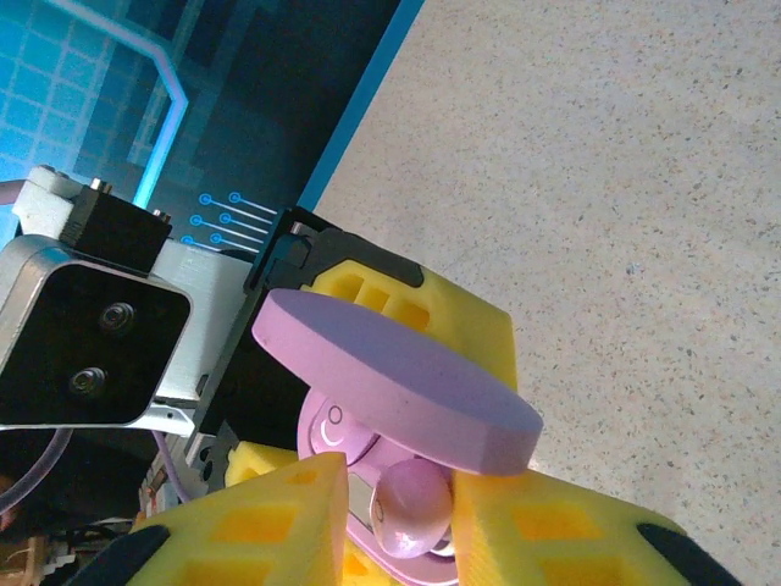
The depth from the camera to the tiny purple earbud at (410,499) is 8.5 cm.
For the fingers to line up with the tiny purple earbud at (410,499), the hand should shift 0.2 cm right.
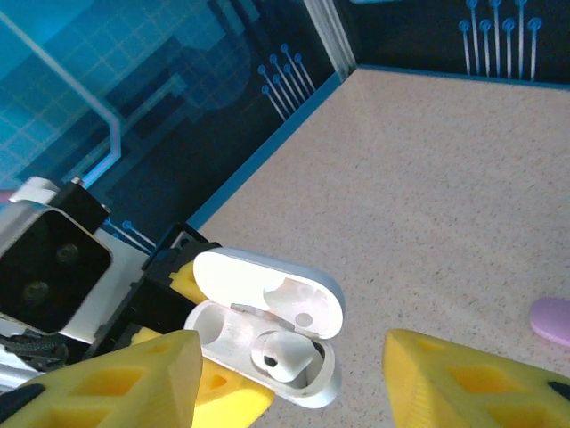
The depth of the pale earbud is 11.1 cm.
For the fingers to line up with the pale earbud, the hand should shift 0.3 cm left.
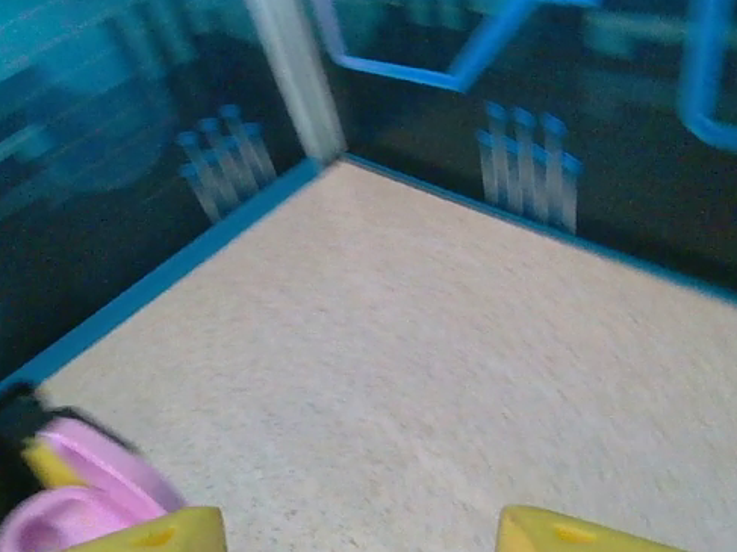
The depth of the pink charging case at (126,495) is 20.4 cm.
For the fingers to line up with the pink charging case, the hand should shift 8.0 cm left.
